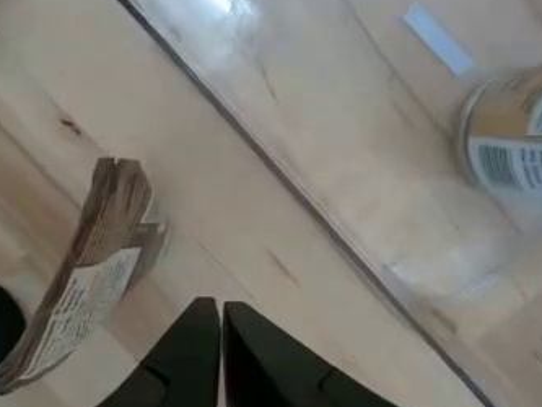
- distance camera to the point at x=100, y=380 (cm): 25.6
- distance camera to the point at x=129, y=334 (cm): 25.5
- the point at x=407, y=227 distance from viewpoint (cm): 27.1
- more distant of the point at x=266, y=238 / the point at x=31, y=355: point at x=266, y=238
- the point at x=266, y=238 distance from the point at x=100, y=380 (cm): 11.2
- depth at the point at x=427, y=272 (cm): 27.6
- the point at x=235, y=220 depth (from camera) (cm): 25.5
